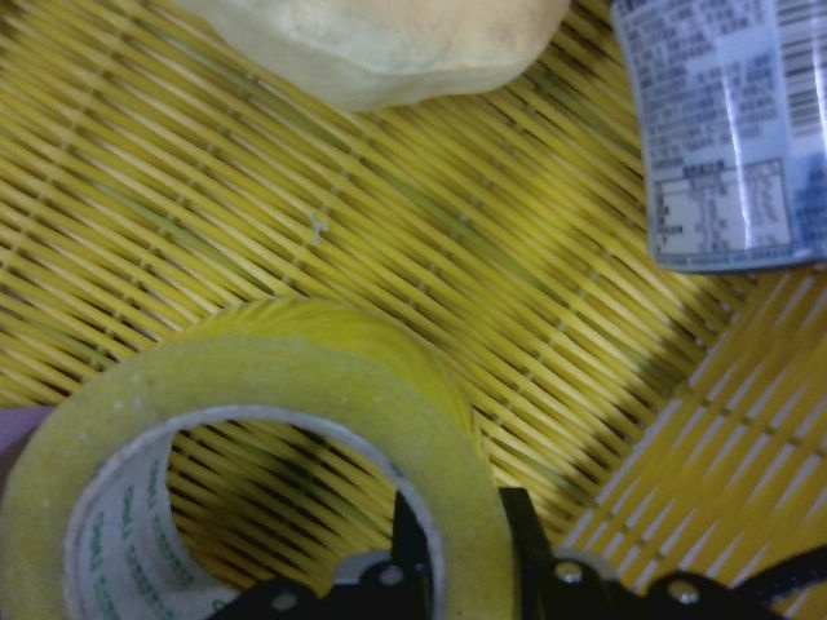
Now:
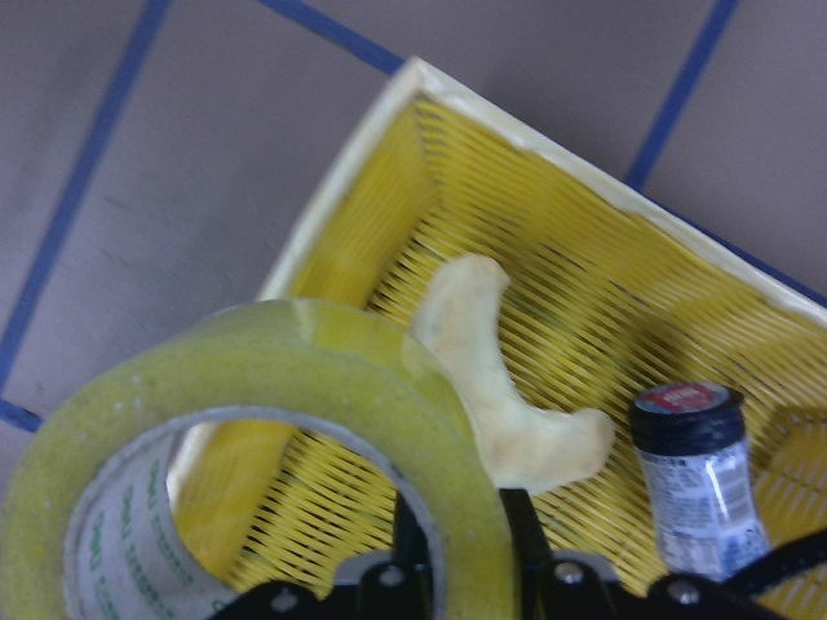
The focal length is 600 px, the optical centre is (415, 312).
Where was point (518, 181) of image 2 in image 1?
out of view
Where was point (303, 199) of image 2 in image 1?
out of view
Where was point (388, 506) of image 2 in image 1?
[153, 183]
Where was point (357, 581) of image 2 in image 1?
on the gripper
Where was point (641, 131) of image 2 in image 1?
out of view
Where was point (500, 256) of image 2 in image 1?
out of view
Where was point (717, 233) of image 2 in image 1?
out of view
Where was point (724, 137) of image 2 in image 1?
out of view
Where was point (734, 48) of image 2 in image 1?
out of view
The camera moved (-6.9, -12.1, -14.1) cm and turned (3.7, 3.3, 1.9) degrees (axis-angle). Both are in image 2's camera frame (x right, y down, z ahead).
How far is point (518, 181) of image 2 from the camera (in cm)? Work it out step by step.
Match in image 1: out of view, so can't triangulate
Estimated depth ≈ 25.2 cm
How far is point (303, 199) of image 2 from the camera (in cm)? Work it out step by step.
Match in image 1: out of view, so can't triangulate
Estimated depth ≈ 28.8 cm
